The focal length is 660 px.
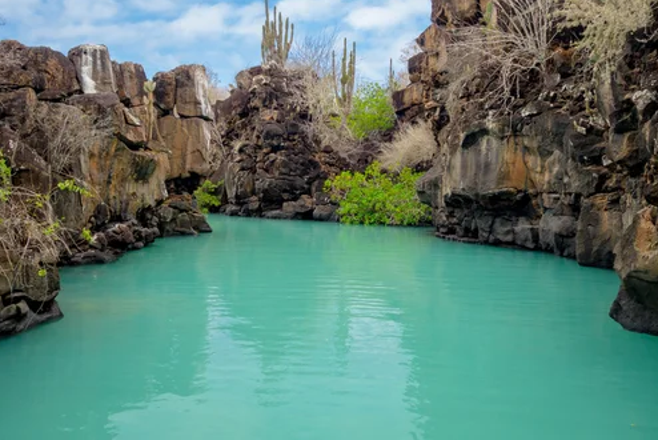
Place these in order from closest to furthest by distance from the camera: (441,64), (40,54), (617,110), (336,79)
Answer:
1. (617,110)
2. (40,54)
3. (441,64)
4. (336,79)

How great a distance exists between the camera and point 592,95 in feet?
41.9

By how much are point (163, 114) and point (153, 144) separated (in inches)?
201

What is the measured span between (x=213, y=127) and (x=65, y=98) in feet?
66.7

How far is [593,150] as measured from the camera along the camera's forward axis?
1239 cm

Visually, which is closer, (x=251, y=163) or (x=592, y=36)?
(x=592, y=36)

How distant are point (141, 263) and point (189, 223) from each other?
24.7 ft

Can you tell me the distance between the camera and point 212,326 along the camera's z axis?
7091 mm

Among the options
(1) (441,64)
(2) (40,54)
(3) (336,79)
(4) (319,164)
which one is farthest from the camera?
(3) (336,79)

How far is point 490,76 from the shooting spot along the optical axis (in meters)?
16.8

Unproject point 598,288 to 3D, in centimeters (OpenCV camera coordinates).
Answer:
(405, 103, 982)

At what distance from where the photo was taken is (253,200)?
3191 cm

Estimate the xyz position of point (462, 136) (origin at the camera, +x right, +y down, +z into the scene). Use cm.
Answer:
(348, -216, 1700)

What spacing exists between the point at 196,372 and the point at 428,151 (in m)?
21.9

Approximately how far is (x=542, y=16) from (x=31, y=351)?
46.8 ft

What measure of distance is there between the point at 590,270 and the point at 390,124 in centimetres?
2333

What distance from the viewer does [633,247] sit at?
6378mm

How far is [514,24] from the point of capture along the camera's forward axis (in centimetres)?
1641

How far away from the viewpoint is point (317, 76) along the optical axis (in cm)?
3858

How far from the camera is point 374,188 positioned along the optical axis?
26631 millimetres

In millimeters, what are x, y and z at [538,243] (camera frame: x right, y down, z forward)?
(4974, 552, 15501)

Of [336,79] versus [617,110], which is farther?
[336,79]

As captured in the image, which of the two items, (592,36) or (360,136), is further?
(360,136)
